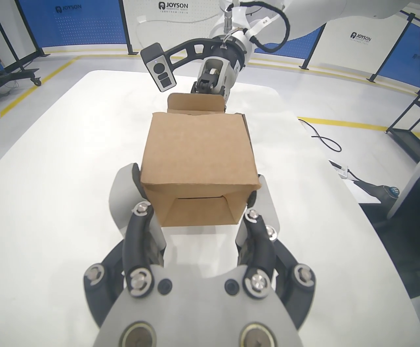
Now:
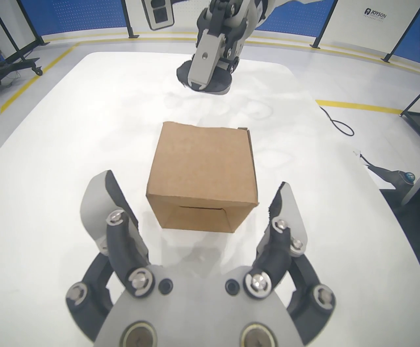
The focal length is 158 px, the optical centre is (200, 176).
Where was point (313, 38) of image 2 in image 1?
[302, 60]
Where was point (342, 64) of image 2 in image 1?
[329, 84]
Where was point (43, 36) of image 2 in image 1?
[44, 48]
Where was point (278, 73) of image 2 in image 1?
[267, 95]
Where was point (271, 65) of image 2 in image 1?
[261, 88]
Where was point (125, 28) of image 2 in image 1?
[125, 45]
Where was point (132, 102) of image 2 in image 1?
[131, 119]
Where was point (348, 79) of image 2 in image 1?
[335, 98]
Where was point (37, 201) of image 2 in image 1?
[35, 212]
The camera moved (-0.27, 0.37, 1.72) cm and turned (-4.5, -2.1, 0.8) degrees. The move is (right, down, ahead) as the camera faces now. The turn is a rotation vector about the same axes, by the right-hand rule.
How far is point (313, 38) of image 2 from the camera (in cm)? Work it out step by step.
Match in image 1: (302, 60)
Lens distortion: too large to triangulate
Depth by eye ≈ 233.3 cm
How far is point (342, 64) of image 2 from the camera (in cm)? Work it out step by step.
Match in image 1: (329, 84)
Lens distortion: too large to triangulate
Depth by eye ≈ 201.5 cm
